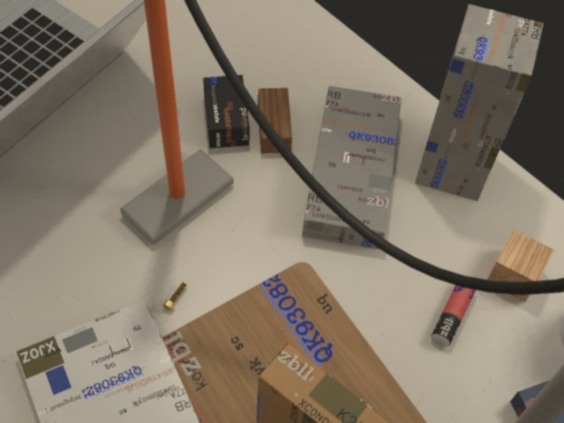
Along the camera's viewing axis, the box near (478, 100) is 82.4 cm out.
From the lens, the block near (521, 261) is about 86.6 cm away.
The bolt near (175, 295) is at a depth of 87.2 cm.
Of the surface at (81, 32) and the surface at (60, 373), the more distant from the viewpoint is the surface at (81, 32).
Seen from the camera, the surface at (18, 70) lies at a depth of 101.3 cm.
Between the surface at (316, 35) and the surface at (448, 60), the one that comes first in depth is the surface at (316, 35).
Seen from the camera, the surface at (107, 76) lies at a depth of 103.0 cm.
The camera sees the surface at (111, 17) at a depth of 108.0 cm.
